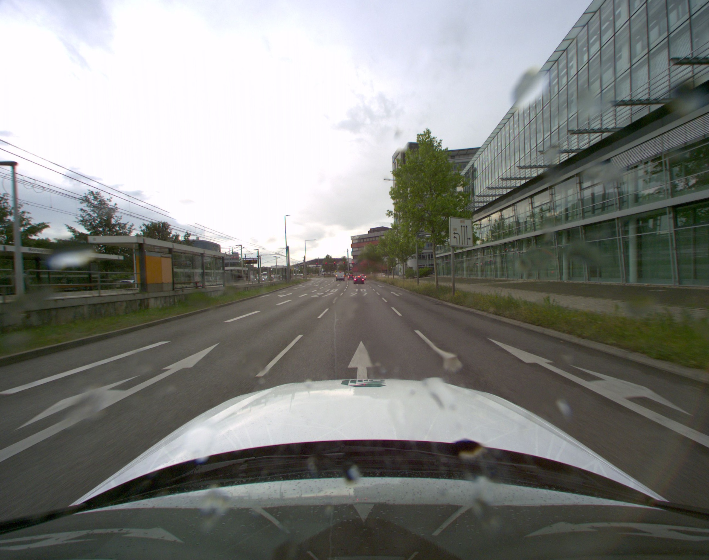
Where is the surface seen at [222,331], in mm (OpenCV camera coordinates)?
(-4086, 1561, 7918)

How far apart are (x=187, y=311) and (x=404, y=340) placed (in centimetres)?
1043

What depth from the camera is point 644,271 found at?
52.1 ft

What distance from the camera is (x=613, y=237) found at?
645 inches

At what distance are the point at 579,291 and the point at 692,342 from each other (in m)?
10.8

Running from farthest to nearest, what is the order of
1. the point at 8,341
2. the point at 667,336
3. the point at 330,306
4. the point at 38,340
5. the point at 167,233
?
the point at 167,233, the point at 330,306, the point at 38,340, the point at 8,341, the point at 667,336

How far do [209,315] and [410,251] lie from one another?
1114 inches

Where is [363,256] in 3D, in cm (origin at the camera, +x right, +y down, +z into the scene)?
(99, -595, 7357)

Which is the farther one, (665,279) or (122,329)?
(665,279)

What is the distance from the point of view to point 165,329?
8.50m

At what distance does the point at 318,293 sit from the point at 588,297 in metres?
19.3

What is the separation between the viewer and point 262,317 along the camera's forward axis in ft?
34.5

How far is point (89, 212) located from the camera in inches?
1456

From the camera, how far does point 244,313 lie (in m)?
11.9

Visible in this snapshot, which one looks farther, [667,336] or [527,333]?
[527,333]

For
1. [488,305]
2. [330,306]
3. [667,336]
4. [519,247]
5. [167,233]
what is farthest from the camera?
[167,233]

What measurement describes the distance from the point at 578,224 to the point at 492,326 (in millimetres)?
16389

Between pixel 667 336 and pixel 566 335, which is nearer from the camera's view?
pixel 667 336

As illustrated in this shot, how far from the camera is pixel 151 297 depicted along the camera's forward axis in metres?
12.9

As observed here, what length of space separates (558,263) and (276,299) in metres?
22.2

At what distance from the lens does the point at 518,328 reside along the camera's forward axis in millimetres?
7696

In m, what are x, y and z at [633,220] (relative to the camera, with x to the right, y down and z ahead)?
(16.20, -3.37, 15.68)

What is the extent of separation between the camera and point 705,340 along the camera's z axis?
4101mm
